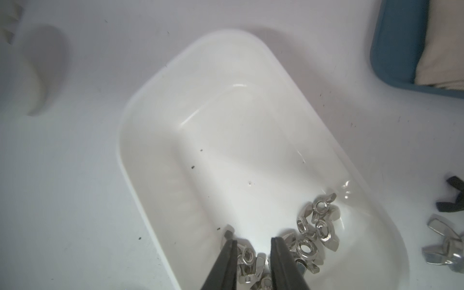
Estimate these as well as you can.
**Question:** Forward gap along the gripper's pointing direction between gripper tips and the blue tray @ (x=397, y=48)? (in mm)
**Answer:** 132 millimeters

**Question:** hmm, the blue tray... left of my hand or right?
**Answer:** right

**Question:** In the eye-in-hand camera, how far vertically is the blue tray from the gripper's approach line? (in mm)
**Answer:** up by 99 millimeters

